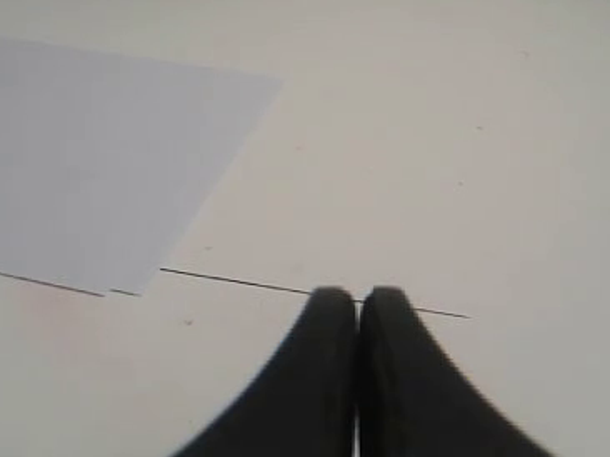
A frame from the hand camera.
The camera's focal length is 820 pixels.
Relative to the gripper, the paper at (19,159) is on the left.
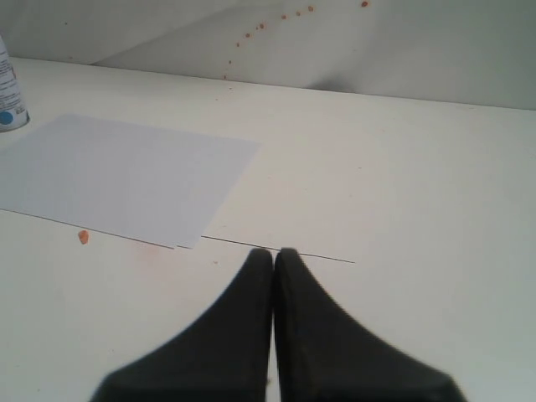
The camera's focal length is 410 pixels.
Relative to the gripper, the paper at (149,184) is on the left.
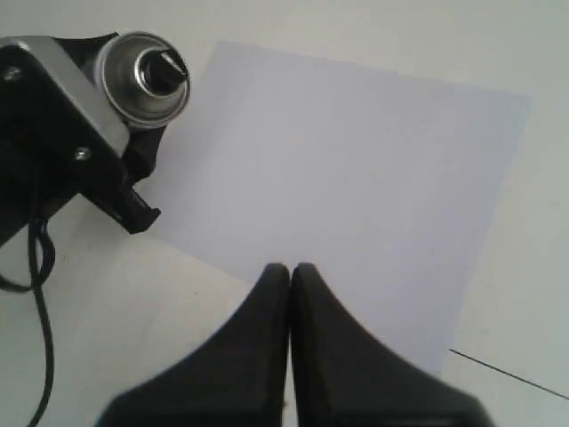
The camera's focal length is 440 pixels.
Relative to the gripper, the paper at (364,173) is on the right.
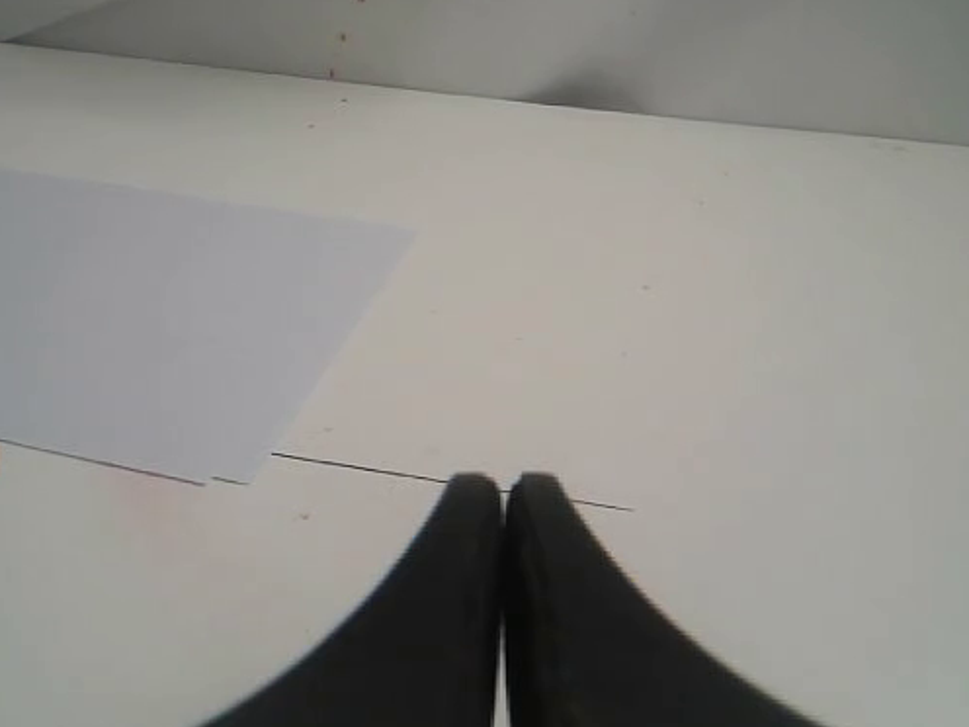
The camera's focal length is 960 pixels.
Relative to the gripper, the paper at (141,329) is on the left.
